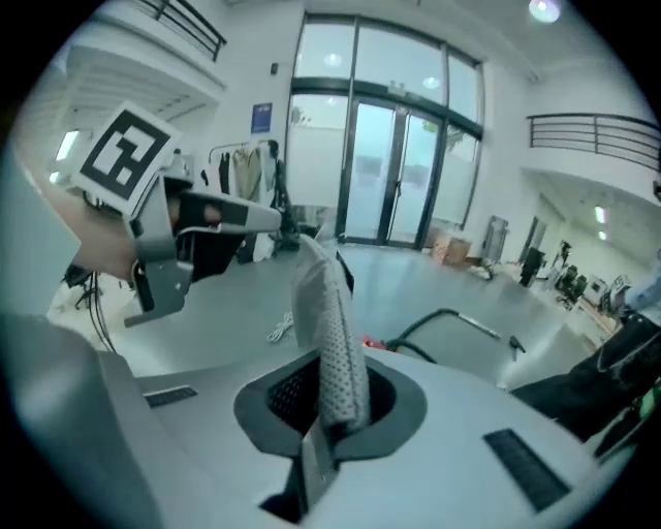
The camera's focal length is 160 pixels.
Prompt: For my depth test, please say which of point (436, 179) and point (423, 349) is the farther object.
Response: point (436, 179)

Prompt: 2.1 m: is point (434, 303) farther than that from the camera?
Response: no

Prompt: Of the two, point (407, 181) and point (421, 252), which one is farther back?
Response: point (421, 252)

